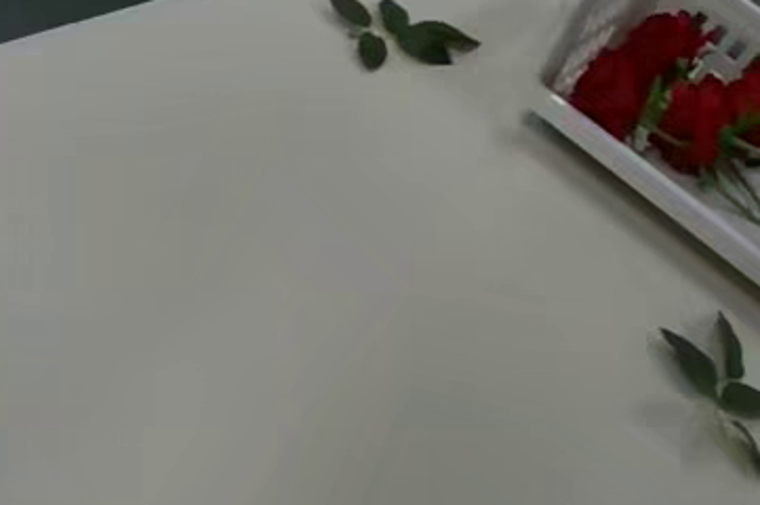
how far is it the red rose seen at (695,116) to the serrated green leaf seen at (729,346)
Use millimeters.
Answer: It comes to 211 mm.
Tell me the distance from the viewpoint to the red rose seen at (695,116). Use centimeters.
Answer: The red rose seen at (695,116) sits about 72.3 cm away.
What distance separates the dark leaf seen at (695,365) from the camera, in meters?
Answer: Close to 0.612 m.
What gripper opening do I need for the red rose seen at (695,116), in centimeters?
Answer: Roughly 4.9 cm.
